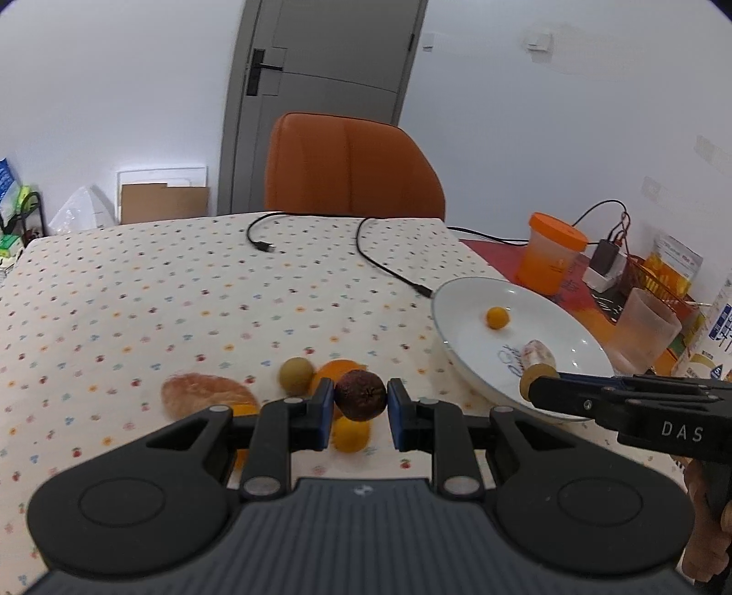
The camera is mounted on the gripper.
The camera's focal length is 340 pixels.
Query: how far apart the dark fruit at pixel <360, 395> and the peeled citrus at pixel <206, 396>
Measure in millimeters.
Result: 116 mm
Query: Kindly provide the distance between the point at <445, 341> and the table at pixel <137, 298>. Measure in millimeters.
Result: 287 mm
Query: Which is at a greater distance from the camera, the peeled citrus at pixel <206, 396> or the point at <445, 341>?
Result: the point at <445, 341>
